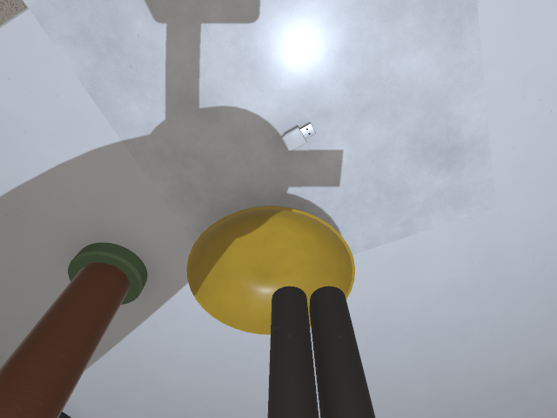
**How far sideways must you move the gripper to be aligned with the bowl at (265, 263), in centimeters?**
3 cm left

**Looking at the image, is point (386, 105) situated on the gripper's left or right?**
right

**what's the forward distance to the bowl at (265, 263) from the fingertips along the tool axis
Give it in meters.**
0.22 m

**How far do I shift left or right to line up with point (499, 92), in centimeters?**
20 cm right

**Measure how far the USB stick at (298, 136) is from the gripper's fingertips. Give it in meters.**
0.22 m

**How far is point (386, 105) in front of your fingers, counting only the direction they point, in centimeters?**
23 cm

